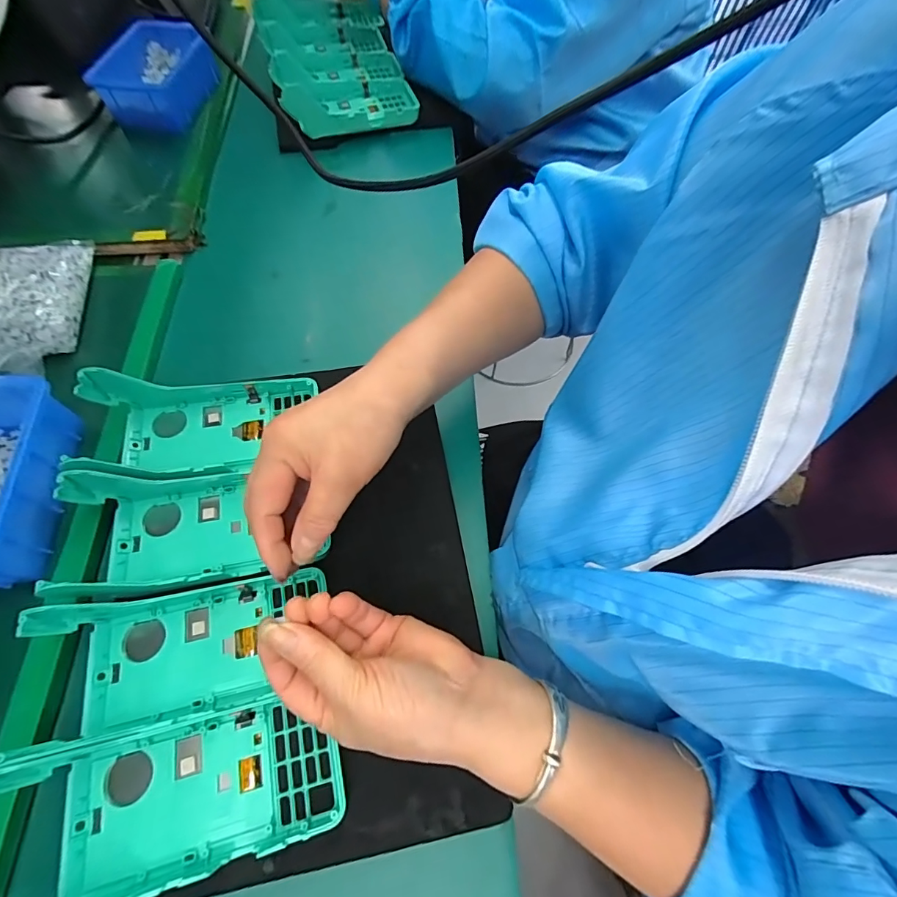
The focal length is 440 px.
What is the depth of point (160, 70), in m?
0.521
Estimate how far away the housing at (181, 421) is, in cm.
34.2
